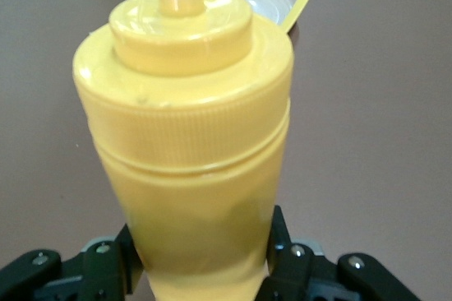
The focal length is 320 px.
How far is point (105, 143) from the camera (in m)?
0.072
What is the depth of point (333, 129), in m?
0.335
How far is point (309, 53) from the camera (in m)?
0.415
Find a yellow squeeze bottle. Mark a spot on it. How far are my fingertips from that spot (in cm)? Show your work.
Where the fingertips would meet: pixel (211, 221), depth ≈ 16.4 cm
Yellow squeeze bottle: pixel (183, 80), depth ≈ 6.6 cm
Forward = object depth - fingertip depth = 6.6 - 16.4 = -9.8 cm
Right of the fingertips ≈ 0.1 cm
Down from the fingertips ≈ -6.5 cm
Total distance = sqrt(forward^2 + right^2 + down^2) = sqrt((-9.8)^2 + 0.1^2 + (-6.5)^2) = 11.8 cm
